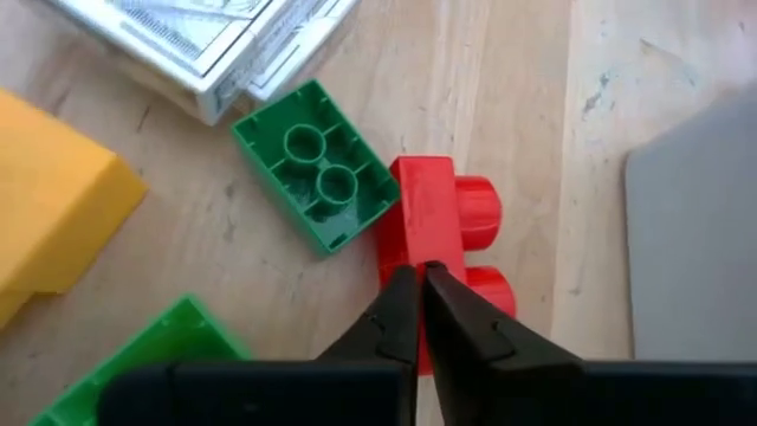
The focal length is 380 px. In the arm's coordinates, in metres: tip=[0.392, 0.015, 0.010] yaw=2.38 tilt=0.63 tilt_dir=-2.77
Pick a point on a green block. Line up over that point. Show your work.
Green block: pixel (314, 178)
Where the gripper would land: (408, 281)
Gap right in the image ≈ -0.030 m
Gap up in the image ≈ 0.026 m
Image right, in the arm's axes = (cos(yaw), sin(yaw)) = (cos(2.38), sin(2.38)) = (-0.724, 0.690)
Image up, in the arm's axes = (-sin(yaw), cos(yaw)) = (-0.690, -0.724)
Move = gap right × image right + gap up × image up = -0.030 × (-0.724, 0.690) + 0.026 × (-0.690, -0.724) = (0.004, -0.040) m
New position = tip + move = (0.392, 0.015) + (0.004, -0.040) = (0.396, -0.025) m
Length of the move = √(0.004² + (-0.040)²) = 0.040 m
Lined up before the move (within 0.02 m)? 0.040 ≥ 0.02, so no
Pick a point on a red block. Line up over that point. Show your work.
Red block: pixel (455, 219)
Where the gripper would land: (408, 281)
Gap right in the image ≈ 0.006 m
Gap up in the image ≈ 0.015 m
Image right, in the arm's axes = (cos(yaw), sin(yaw)) = (cos(2.38), sin(2.38)) = (-0.724, 0.690)
Image up, in the arm's axes = (-sin(yaw), cos(yaw)) = (-0.690, -0.724)
Move = gap right × image right + gap up × image up = 0.006 × (-0.724, 0.690) + 0.015 × (-0.690, -0.724) = (-0.015, -0.007) m
New position = tip + move = (0.392, 0.015) + (-0.015, -0.007) = (0.377, 0.008) m
Length of the move = √((-0.015)² + (-0.007)²) = 0.017 m
Lined up before the move (within 0.02 m)? 0.017 < 0.02, so yes
